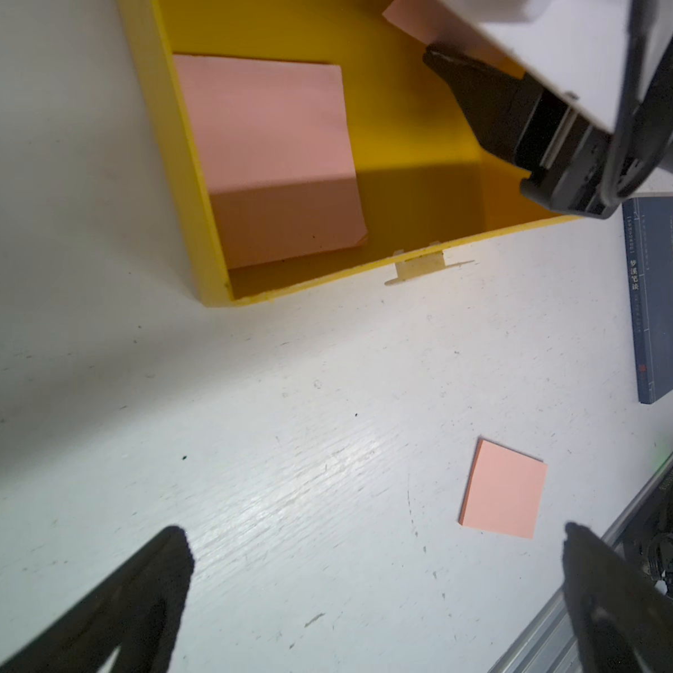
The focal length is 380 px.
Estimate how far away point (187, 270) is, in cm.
15.5
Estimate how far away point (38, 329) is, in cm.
13.0
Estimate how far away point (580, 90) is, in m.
0.091
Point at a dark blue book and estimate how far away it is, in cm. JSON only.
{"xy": [666, 298], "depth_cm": 38.6}
